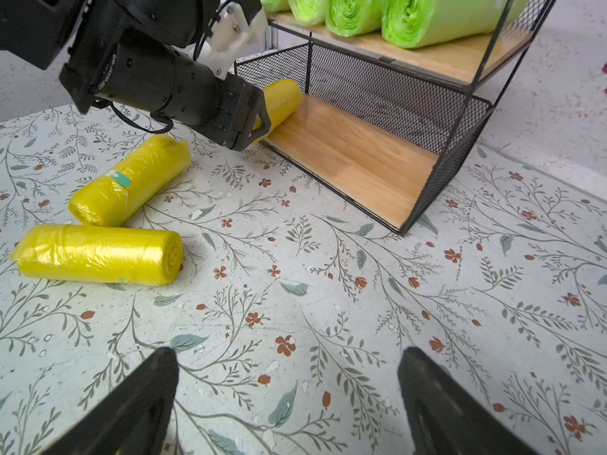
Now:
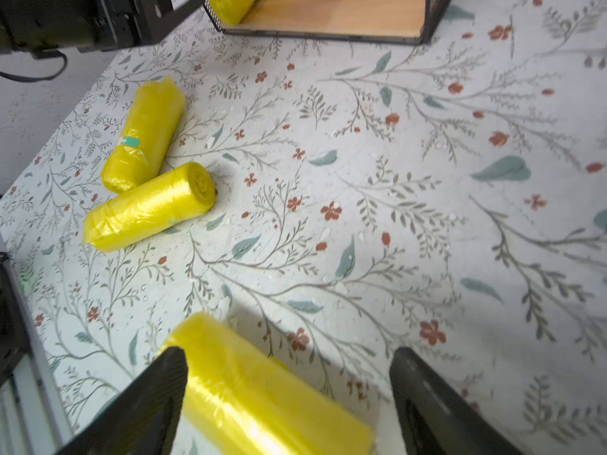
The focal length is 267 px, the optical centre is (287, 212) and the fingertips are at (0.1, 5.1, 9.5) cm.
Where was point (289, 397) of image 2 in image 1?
out of view
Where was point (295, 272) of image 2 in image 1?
[228, 398]
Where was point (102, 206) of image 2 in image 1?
[55, 228]
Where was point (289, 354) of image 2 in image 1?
out of view
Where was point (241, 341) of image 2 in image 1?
out of view
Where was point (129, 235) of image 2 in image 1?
[67, 272]
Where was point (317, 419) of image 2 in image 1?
out of view
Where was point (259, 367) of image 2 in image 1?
out of view
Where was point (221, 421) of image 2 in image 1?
out of view
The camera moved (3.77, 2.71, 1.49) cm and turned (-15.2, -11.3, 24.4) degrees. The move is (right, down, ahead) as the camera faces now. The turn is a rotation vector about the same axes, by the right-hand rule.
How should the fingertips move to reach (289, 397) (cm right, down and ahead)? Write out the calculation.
In image 1: out of view, so can't triangulate
Estimated depth ≈ 14.7 cm
Right of the camera ≈ 0.1 cm
Down from the camera ≈ 9.5 cm
Offset = (right, down, depth) - fingertips = (0.1, 9.5, 14.7) - (0.1, 5.1, 9.5) = (0.0, 4.4, 5.2) cm
If I closed now, would that point be between the fingertips? no
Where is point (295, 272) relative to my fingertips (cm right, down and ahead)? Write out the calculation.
In image 1: (228, 398)
Lens distortion: small, but non-square pixels can throw off triangulation
Estimated depth ≈ 21.5 cm
Right of the camera ≈ 0.7 cm
Down from the camera ≈ 4.6 cm
Offset = (right, down, depth) - fingertips = (0.7, 4.6, 21.5) - (0.1, 5.1, 9.5) = (0.6, -0.5, 12.0) cm
If I closed now, would that point be between the fingertips? no
